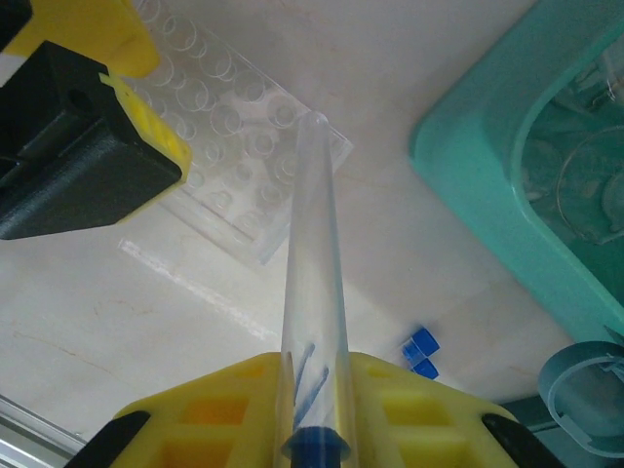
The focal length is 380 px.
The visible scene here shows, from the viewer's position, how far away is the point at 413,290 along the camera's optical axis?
0.238 m

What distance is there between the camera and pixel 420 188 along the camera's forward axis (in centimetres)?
22.3

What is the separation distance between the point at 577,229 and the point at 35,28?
284 millimetres

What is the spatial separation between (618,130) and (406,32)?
133 millimetres

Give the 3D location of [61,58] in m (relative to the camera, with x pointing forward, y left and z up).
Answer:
(0.092, 0.060, 0.042)

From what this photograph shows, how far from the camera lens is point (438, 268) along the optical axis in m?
0.235

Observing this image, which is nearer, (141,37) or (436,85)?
(141,37)

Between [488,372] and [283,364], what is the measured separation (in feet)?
0.737

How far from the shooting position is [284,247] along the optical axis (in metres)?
0.229

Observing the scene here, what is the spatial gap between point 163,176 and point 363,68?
13.4 cm

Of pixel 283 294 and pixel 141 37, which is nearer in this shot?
pixel 141 37

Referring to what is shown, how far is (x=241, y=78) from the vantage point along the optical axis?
8.08 inches

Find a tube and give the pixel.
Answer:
(314,244)

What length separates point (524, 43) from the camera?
157mm

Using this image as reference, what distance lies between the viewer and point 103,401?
0.831 ft

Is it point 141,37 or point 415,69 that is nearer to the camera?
point 141,37

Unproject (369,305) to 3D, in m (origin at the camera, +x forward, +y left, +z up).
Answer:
(0.240, -0.037, -0.045)

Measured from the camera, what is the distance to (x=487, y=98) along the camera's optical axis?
140 millimetres
